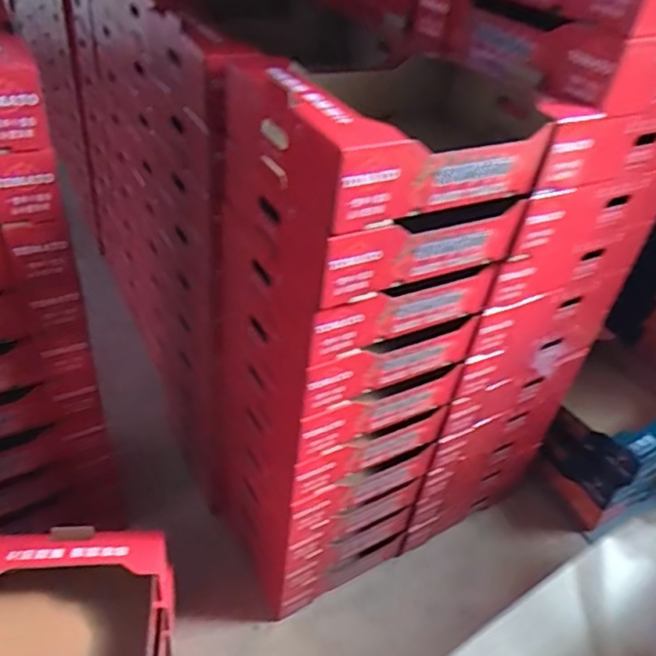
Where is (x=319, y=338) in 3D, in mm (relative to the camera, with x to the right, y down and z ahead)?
(-11, 14, 780)

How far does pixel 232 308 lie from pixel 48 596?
571 mm

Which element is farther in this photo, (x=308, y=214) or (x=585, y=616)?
(x=308, y=214)

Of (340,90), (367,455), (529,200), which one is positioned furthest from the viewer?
(367,455)

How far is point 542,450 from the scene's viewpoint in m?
1.455

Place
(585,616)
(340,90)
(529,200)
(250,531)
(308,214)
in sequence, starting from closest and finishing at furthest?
(585,616) < (308,214) < (529,200) < (340,90) < (250,531)

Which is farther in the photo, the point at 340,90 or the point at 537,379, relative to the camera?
the point at 537,379

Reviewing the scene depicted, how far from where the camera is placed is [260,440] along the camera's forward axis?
3.634 ft

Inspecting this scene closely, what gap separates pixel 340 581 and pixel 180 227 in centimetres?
82.4

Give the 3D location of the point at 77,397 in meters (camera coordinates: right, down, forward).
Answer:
(-0.428, 0.119, 1.035)

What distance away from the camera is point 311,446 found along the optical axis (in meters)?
0.920

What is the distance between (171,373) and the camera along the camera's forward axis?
1.507m

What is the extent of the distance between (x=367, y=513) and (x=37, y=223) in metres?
0.774

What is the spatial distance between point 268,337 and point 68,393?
37.7 cm

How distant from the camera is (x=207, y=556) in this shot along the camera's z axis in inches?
52.43

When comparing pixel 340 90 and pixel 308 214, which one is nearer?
pixel 308 214

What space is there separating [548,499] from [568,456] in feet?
0.421

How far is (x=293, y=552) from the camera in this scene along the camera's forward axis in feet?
3.622

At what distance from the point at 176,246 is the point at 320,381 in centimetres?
49.0

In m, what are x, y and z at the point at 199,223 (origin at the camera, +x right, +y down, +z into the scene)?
(-0.225, -0.183, 1.058)

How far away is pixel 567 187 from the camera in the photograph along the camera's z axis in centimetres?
83.3

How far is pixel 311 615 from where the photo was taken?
123.5cm

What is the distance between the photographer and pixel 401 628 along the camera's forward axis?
1200 mm
